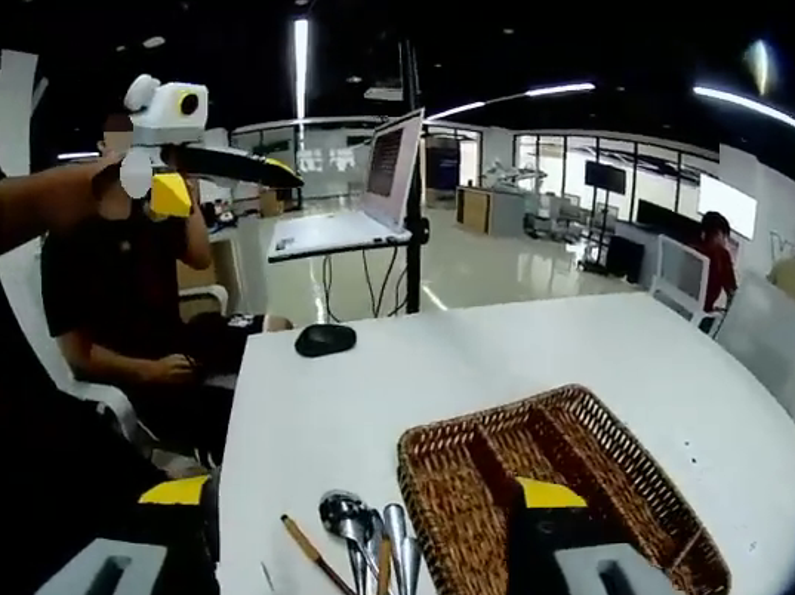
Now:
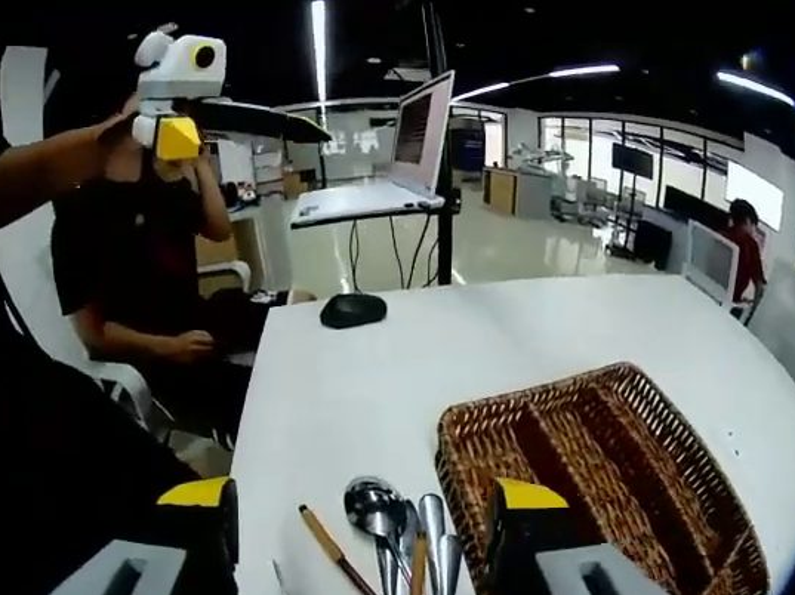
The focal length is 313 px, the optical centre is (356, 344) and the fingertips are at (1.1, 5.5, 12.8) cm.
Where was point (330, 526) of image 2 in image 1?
[309, 531]
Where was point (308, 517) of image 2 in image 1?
[289, 524]
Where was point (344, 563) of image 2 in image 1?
[321, 562]
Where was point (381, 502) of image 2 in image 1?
[351, 511]
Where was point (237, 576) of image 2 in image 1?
[218, 575]
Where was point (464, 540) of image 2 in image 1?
[422, 542]
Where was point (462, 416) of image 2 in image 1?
[419, 437]
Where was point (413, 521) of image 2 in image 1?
[379, 527]
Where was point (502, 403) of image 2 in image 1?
[455, 425]
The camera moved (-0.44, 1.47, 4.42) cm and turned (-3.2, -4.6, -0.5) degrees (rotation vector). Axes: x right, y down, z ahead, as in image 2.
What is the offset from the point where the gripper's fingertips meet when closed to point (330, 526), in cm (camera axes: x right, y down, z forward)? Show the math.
Same point in image 1: (309, 531)
Lens distortion: too large to triangulate
Depth by eye ≈ 21.7 cm
Right of the camera ≈ -2.0 cm
Down from the camera ≈ 14.4 cm
From the fingertips = (right, down, depth) - fingertips = (-2.0, 14.4, 21.7) - (1.1, 5.5, 12.8) = (-3.1, 8.9, 8.9) cm
Would the fingertips close on that exact spot? no
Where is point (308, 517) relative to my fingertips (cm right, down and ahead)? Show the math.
Same point in image 1: (289, 524)
Lens distortion: too large to triangulate
Depth by eye ≈ 21.8 cm
Right of the camera ≈ -3.8 cm
Down from the camera ≈ 13.7 cm
From the fingertips = (right, down, depth) - fingertips = (-3.8, 13.7, 21.8) - (1.1, 5.5, 12.8) = (-4.9, 8.2, 9.0) cm
Would the fingertips close on that exact spot? no
